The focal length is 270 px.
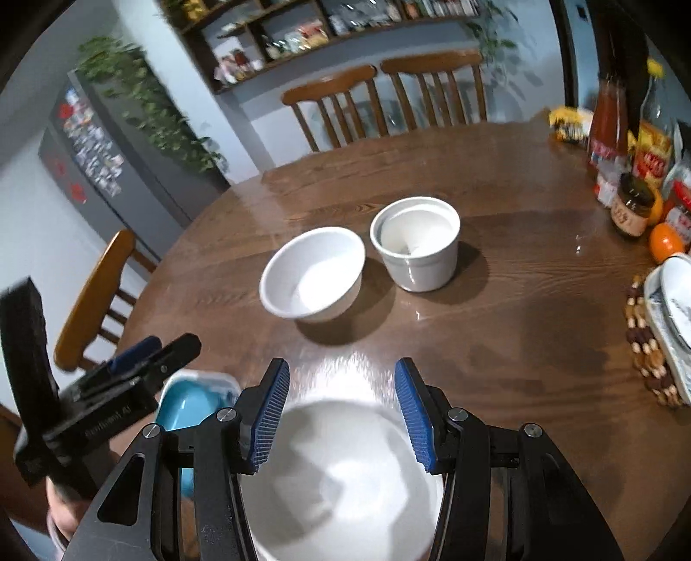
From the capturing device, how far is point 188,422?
244mm

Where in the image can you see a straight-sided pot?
(416, 248)

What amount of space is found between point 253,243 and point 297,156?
47.11 inches

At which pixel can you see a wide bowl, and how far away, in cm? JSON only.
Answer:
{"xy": [312, 281], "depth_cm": 31.1}

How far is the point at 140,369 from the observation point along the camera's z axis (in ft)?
0.352

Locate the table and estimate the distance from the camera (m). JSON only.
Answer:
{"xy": [496, 302], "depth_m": 0.225}

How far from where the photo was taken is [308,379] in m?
0.250

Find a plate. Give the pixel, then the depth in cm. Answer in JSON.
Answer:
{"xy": [340, 479], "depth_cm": 17.6}

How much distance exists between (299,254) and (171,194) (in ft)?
3.882

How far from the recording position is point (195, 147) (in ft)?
3.619

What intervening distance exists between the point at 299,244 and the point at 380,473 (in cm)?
24.5

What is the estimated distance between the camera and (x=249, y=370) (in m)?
0.281

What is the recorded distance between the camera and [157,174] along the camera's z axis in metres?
0.949

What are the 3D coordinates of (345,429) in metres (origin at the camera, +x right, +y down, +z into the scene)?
(0.001, 0.098, 0.179)

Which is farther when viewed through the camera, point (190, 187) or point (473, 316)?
point (190, 187)

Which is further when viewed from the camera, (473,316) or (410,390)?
(473,316)

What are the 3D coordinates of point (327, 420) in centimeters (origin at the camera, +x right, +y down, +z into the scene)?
(-1.2, 9.1, 17.9)

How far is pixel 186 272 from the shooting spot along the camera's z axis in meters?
0.475

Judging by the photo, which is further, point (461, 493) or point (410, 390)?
point (410, 390)

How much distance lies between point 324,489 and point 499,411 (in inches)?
6.05

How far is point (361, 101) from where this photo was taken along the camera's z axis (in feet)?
3.303
